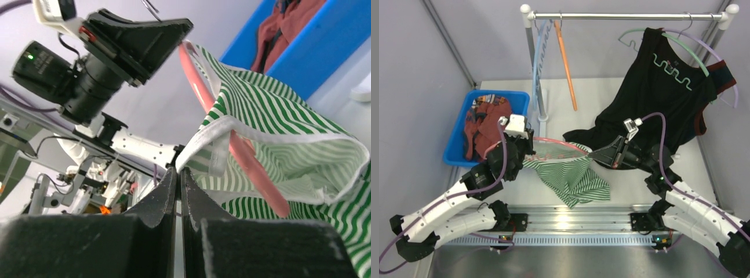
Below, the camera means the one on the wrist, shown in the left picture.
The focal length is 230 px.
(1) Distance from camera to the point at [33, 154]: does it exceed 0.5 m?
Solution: Yep.
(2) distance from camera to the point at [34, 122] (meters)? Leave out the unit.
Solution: 0.769
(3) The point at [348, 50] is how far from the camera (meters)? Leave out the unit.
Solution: 0.424
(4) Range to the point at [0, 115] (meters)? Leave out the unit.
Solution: 0.723
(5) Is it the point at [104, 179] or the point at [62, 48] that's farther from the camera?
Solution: point at [104, 179]
